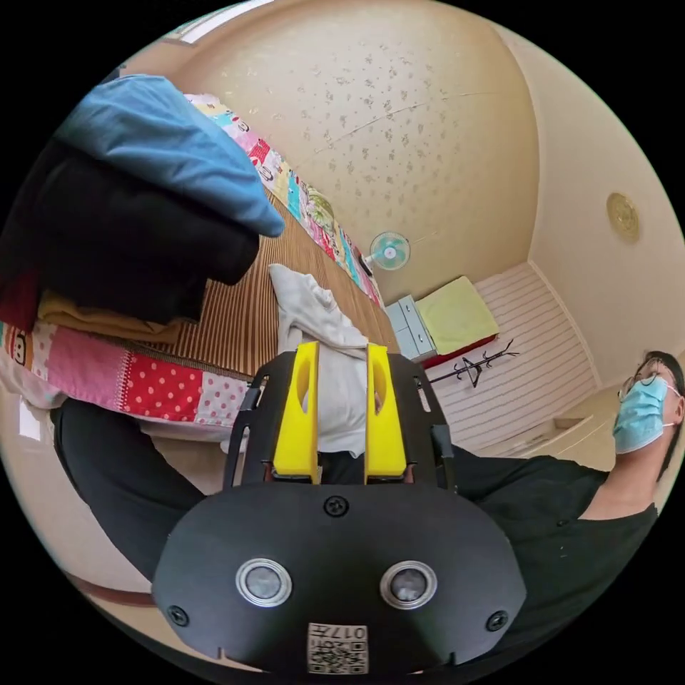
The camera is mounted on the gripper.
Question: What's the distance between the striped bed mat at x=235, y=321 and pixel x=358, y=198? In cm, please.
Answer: 245.8 centimetres

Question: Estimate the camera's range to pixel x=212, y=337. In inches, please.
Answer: 16.3 inches

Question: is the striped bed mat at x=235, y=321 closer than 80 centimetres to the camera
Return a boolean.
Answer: True

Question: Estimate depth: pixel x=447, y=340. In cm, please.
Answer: 343.2 centimetres

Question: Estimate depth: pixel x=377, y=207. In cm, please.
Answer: 223.2 centimetres

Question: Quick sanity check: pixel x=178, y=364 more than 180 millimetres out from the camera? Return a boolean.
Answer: True

